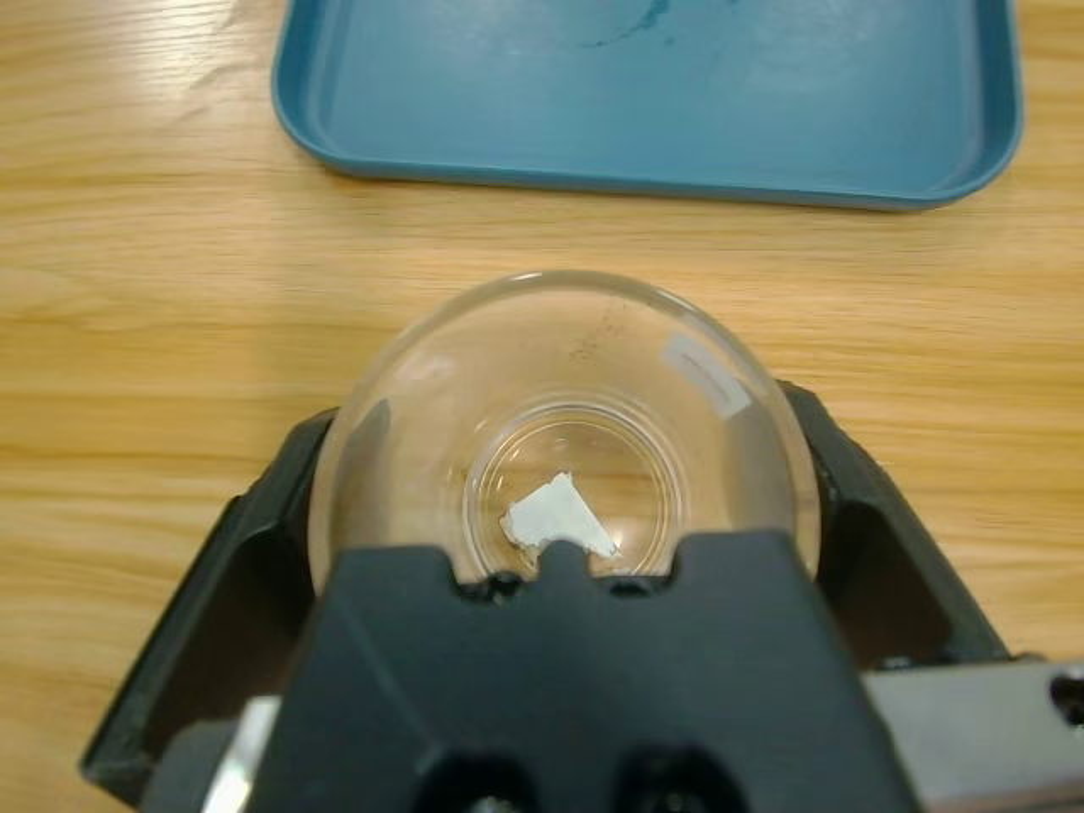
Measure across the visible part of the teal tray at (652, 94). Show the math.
True span ≈ 23.8 cm
Opposite edges: (275, 105), (1022, 105)
Span in the image = 1022 - 275 = 747 px
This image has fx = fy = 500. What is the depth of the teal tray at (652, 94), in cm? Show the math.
Depth = focal length · true span / span in the image = 500 · 23.8 / 747 = 15.9 cm
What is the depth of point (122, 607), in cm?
15.8
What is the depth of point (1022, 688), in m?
0.046
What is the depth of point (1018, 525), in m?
0.144
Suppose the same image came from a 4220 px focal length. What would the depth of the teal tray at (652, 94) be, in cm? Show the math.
Depth = focal length · true span / span in the image = 4220 · 23.8 / 747 = 134.5 cm
